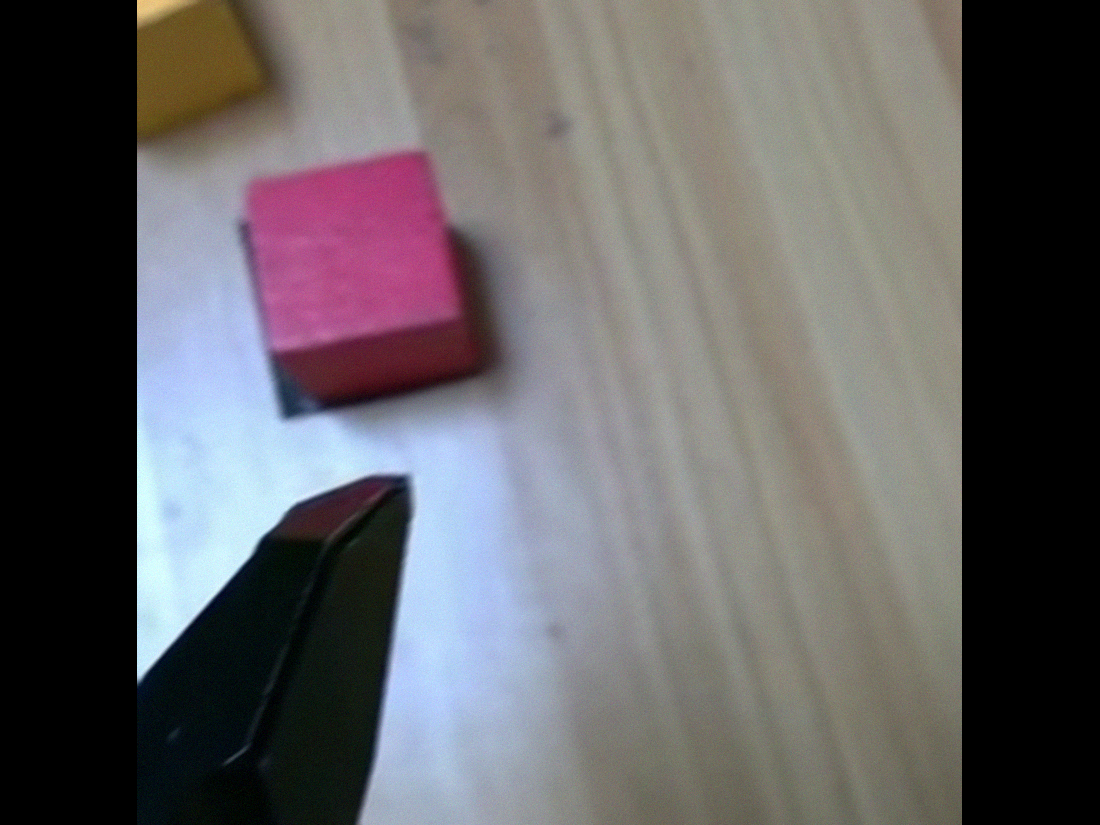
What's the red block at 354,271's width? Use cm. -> ~4.3 cm
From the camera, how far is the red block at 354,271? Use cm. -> ~21.9 cm
